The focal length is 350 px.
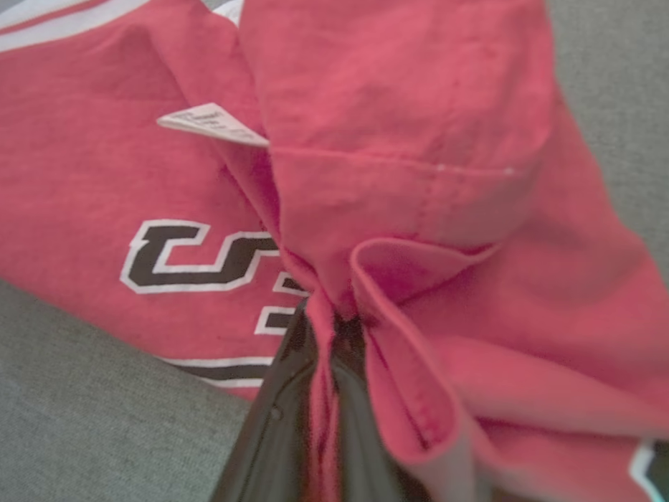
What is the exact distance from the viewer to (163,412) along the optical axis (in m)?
0.107

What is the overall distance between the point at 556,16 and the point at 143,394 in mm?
224

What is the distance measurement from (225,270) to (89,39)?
0.302ft

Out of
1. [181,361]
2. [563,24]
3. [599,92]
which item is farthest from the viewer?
[563,24]

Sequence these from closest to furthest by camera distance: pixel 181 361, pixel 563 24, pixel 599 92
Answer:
pixel 181 361, pixel 599 92, pixel 563 24

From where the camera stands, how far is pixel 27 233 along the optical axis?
3.87 inches

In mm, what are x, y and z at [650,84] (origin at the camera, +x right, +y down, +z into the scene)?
(119, -63, 137)

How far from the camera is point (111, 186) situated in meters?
0.105

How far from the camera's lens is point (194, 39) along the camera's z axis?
0.115 metres

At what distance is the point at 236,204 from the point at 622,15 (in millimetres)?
184

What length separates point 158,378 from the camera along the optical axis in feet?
0.367

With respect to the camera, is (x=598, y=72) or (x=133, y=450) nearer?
(x=133, y=450)

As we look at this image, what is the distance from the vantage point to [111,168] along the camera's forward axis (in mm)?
107

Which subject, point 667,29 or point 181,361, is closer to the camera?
point 181,361

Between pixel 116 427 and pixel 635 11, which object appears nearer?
pixel 116 427

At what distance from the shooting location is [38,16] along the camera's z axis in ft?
0.398

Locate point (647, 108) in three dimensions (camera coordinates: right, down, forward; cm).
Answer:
(11.4, -5.2, 13.2)

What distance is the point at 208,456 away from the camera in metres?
0.100

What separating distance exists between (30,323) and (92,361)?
3.6 centimetres

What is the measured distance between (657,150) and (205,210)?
153 mm

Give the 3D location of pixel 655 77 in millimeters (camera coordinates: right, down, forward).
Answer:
(122, -67, 139)

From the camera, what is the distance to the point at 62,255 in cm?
9.8
